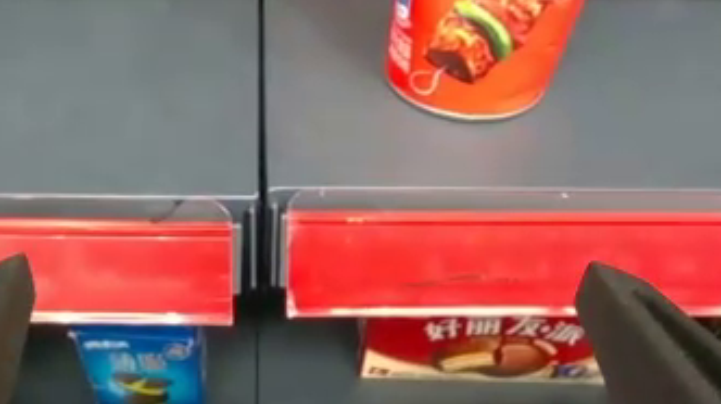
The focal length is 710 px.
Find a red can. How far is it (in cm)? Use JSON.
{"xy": [491, 3], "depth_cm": 24.1}
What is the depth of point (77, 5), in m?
0.327
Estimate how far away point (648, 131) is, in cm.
26.9
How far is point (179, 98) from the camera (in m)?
0.286
